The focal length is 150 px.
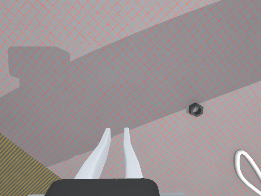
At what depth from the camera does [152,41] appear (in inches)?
7.15

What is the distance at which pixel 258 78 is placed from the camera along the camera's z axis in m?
0.195

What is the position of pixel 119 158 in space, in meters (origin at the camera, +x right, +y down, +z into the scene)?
(-0.016, 0.091, 0.226)

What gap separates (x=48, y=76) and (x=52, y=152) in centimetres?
11.5

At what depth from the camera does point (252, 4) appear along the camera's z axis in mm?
172

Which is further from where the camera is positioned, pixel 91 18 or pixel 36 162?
pixel 36 162

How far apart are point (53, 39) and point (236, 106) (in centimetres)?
25.5

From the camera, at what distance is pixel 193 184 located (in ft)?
0.787

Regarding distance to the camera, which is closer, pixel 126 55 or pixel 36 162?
pixel 126 55

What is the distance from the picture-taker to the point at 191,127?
0.700 feet

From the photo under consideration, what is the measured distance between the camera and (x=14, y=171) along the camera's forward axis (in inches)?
45.64

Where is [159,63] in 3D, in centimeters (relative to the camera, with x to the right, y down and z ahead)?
(3.7, -4.4, 18.9)

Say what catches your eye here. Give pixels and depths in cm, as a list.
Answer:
- nut (198, 112): 20.3 cm

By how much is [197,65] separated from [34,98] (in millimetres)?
218

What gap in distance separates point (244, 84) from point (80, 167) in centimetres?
26.2

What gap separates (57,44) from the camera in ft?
0.596

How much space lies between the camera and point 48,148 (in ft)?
0.724

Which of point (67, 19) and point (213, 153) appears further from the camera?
point (213, 153)
